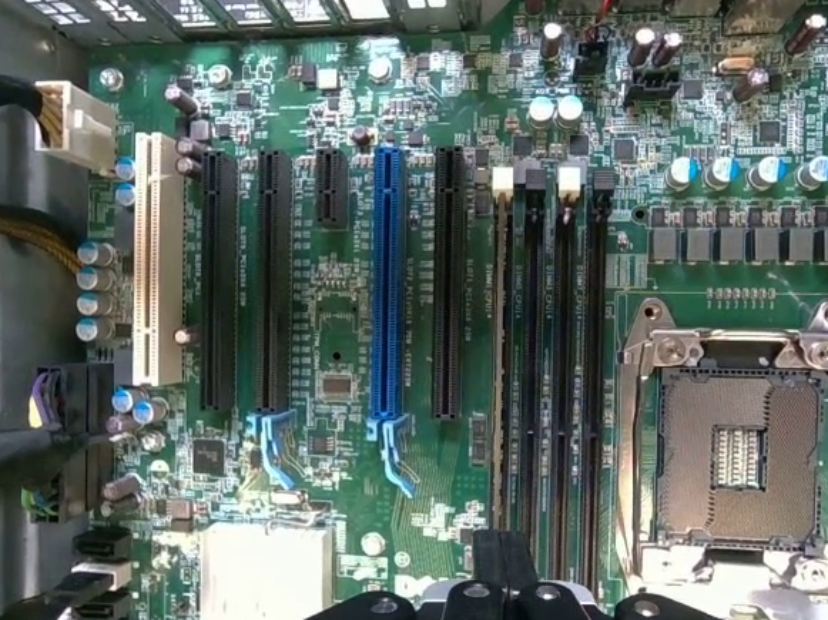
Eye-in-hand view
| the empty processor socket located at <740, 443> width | 4.8 cm. |
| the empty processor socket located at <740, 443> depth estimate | 18.2 cm. |
